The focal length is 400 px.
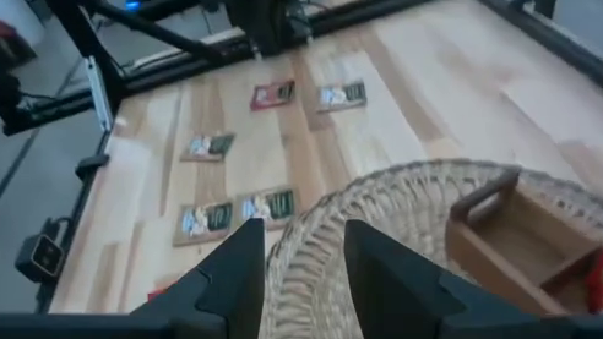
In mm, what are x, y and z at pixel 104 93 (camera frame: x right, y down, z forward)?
(-384, -148, 743)

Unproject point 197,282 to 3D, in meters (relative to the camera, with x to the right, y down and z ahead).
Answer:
(-0.018, 0.020, 0.068)

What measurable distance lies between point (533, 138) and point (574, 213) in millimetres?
114

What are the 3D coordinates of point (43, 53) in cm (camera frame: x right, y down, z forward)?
(-241.1, -108.8, 348.6)

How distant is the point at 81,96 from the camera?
2.633 ft

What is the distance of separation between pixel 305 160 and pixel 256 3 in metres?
0.23

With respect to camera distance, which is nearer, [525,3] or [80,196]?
[80,196]

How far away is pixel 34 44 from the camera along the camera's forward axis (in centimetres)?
362.1

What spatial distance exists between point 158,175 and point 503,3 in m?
0.63

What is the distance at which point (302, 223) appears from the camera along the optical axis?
0.46 metres

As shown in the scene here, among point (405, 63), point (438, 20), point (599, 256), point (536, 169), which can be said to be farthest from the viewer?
point (438, 20)

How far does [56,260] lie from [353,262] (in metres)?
0.53

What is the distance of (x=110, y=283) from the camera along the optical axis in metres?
0.47

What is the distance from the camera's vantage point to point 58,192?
2.10 metres

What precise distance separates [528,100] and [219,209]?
41.9 cm

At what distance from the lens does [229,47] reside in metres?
0.82

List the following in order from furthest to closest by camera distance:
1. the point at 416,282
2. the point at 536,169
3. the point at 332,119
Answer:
the point at 332,119, the point at 536,169, the point at 416,282

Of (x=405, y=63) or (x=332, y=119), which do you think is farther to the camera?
(x=405, y=63)

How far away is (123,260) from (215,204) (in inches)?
5.34

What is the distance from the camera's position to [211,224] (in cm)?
49.4

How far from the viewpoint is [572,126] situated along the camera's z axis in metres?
0.48

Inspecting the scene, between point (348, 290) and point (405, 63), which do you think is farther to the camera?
point (405, 63)

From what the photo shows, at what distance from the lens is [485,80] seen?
578mm
